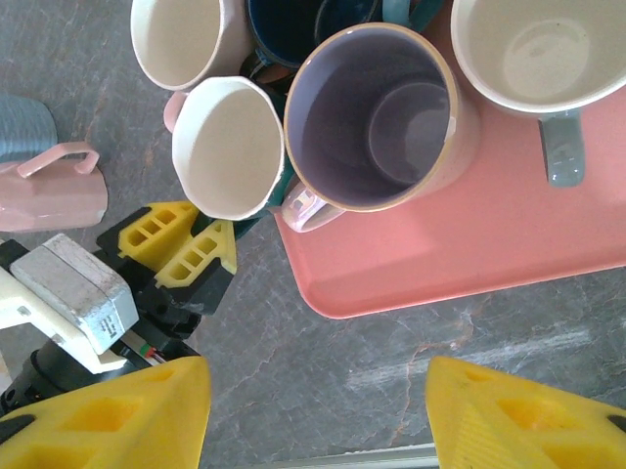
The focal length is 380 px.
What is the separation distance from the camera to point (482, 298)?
0.919 feet

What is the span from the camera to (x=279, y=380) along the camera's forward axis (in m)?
0.385

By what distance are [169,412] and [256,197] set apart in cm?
16.1

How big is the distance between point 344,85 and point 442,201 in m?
0.113

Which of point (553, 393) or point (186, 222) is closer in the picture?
point (553, 393)

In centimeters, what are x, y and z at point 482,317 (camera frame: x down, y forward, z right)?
(6.4, 28.2, 12.3)

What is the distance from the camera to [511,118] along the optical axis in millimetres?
250

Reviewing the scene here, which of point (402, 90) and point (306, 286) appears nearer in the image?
point (402, 90)

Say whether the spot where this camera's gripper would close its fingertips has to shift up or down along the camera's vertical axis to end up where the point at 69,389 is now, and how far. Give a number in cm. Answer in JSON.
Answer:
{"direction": "down", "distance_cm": 4.7}

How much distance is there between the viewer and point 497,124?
25.4cm

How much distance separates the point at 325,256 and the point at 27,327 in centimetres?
57.5

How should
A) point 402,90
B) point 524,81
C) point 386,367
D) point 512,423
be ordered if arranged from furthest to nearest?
point 386,367 → point 402,90 → point 524,81 → point 512,423

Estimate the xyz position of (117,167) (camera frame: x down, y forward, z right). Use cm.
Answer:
(-7.5, 44.8, -23.5)

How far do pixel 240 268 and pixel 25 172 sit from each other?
0.804 feet

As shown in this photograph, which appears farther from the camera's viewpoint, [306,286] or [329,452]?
[329,452]

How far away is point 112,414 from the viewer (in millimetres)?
71

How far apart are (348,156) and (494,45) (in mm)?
108

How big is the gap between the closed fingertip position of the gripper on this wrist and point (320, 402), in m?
0.301

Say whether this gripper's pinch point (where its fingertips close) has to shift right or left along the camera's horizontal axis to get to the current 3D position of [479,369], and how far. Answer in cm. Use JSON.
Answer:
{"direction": "right", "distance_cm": 3.4}

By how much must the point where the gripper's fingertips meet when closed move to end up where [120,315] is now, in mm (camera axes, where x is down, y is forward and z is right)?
(3, 77, -89)

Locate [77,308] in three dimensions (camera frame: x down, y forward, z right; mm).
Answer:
(31, 152, -96)

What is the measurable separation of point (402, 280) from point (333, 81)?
16.4cm

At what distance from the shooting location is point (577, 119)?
165 mm

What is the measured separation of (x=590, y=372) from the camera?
25.5 centimetres

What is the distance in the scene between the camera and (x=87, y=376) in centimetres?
19.7

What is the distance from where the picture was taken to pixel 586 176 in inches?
9.32

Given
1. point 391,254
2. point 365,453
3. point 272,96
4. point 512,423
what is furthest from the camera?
point 365,453
